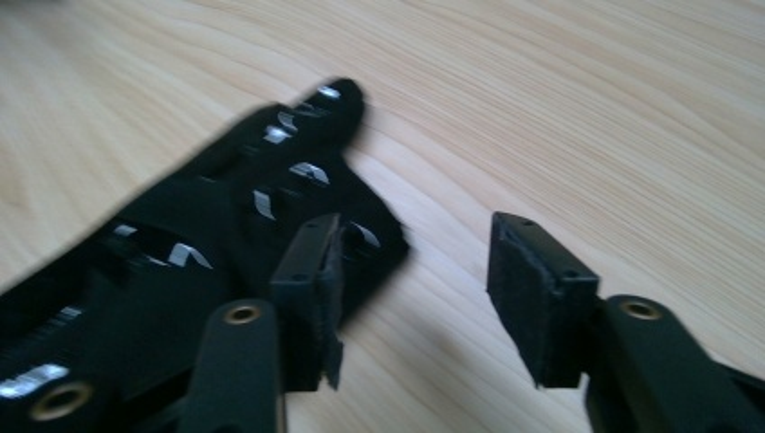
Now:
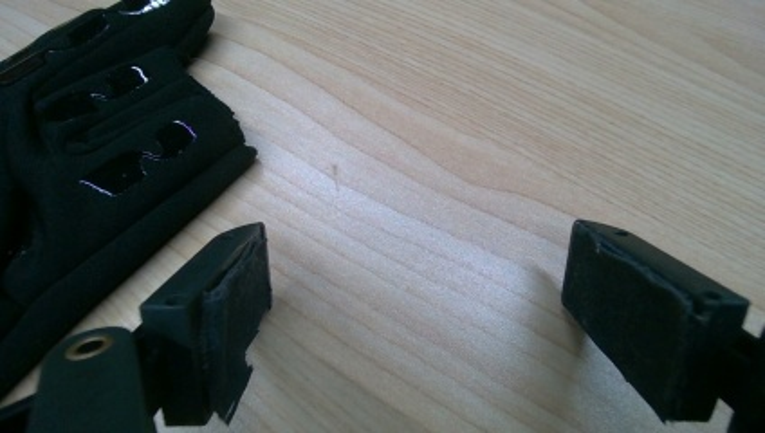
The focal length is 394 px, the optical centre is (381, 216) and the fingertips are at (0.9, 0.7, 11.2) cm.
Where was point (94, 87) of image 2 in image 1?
[285, 185]
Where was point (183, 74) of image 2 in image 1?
[355, 177]
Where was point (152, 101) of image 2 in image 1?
[332, 202]
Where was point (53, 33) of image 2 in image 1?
[244, 126]
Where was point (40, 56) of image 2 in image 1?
[236, 150]
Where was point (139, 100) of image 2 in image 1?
[322, 199]
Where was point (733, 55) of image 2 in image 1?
out of view
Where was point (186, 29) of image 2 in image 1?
[351, 129]
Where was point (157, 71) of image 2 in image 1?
[334, 172]
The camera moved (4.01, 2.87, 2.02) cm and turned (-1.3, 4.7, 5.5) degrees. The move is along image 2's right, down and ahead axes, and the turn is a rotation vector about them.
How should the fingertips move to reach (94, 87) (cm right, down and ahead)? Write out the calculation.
Same point in image 1: (285, 185)
Lens distortion: small
With the camera's turn undone = (285, 185) rotated by (1.3, -4.7, -5.5) degrees = (247, 186)
Disparity in x = 247 - 94 = 153 px
Pixels from centre = 247 - 381 = -134 px
Depth = (focal length * move right - pixels from centre * move ahead) / disparity = (394 * 4.01 - (-134) * 2.02) / 153 = (1579.94 - (-270.68)) / 153 = 1850.62 / 153 = 12.1 cm
Right of the camera = (x - centre x) * depth / focal length = (94 - 381) * 12.1 / 394 = -8.8 cm
Down from the camera = (y - centre y) * depth / focal length = (87 - 216) * 12.1 / 394 = -4.0 cm
From the fingertips = (right, down, depth) - fingertips = (-8.8, -4.0, 12.1) - (0.9, 0.7, 11.2) = (-9.7, -4.7, 0.9) cm
If I closed now, would that point be between the fingertips? no
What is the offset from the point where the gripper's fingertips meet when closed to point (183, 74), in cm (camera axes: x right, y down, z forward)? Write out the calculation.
Same point in image 1: (355, 177)
Lens distortion: small
With the camera's turn undone = (355, 177) rotated by (1.3, -4.7, -5.5) degrees = (318, 172)
Disparity in x = 318 - 183 = 135 px
Pixels from centre = 318 - 381 = -63 px
Depth = (focal length * move right - pixels from centre * move ahead) / disparity = (394 * 4.01 - (-63) * 2.02) / 135 = (1579.94 - (-127.26)) / 135 = 1707.2 / 135 = 12.6 cm
Right of the camera = (x - centre x) * depth / focal length = (183 - 381) * 12.6 / 394 = -6.3 cm
Down from the camera = (y - centre y) * depth / focal length = (74 - 216) * 12.6 / 394 = -4.5 cm
From the fingertips = (right, down, depth) - fingertips = (-6.3, -4.5, 12.6) - (0.9, 0.7, 11.2) = (-7.2, -5.2, 1.4) cm
If I closed now, would that point be between the fingertips? no
